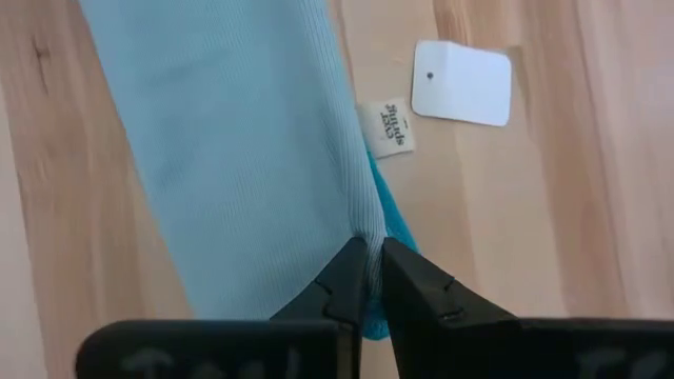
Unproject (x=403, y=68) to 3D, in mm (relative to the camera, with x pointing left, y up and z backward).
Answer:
(-29, 55, -154)

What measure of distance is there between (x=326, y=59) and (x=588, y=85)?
13.8 cm

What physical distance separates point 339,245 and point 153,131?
0.084 m

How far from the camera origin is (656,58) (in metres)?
0.178

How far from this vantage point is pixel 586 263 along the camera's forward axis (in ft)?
0.546

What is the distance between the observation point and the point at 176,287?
0.438ft

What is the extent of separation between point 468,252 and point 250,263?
96 mm

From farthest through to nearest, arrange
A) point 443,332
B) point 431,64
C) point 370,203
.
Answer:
1. point 431,64
2. point 370,203
3. point 443,332

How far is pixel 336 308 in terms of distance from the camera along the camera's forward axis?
0.062 meters

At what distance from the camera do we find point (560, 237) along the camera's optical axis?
164mm

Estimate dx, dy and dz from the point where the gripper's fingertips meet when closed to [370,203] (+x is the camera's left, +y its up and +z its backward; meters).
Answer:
(0.000, 0.014, -0.005)

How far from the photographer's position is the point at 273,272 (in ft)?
0.429

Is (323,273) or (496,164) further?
(496,164)

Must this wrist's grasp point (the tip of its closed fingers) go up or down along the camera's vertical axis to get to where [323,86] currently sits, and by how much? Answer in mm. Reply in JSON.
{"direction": "up", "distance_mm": 56}

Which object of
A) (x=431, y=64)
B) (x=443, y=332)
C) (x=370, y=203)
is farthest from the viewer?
(x=431, y=64)

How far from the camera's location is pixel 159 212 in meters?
0.132

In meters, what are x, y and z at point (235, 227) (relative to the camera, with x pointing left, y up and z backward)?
(0.040, -0.014, -0.132)

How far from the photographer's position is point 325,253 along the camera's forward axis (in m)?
0.129

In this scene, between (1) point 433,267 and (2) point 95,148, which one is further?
(2) point 95,148

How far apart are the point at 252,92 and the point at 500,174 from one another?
0.117m

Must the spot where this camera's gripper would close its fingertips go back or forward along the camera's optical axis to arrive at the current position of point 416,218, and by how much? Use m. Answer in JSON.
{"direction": "forward", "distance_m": 0.043}

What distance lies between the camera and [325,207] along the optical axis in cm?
13.0

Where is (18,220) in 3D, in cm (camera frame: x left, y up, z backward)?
(11.9, -1.1, -12.5)

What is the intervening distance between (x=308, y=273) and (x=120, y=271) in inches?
2.85

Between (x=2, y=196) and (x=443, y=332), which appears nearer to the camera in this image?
(x=443, y=332)

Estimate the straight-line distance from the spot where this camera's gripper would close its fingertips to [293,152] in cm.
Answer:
4.9

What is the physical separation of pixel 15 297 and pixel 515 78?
0.746ft
